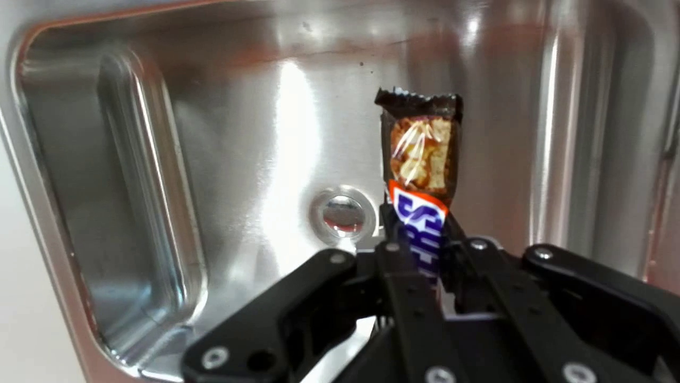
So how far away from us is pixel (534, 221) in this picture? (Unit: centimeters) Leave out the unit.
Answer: 31.7
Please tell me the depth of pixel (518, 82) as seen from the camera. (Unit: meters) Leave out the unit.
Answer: 0.294
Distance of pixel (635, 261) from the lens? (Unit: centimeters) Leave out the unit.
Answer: 23.7
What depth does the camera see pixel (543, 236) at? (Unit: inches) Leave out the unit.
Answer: 12.4
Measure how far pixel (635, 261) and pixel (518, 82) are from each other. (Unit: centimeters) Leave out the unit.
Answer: 14.4
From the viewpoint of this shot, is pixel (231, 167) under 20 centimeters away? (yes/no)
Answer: no
